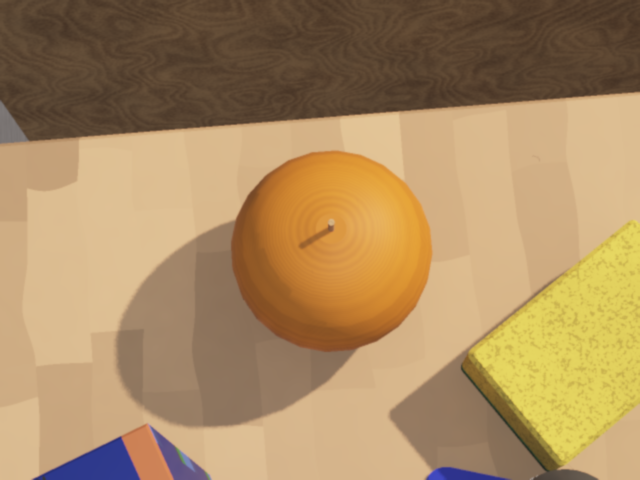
Looking at point (342,437) and point (302,110), the one further back is point (302,110).
Point (376,102) is at a depth of 1091 mm.
The sponge at pixel (568,355) lies at roughly 569 mm from the camera.
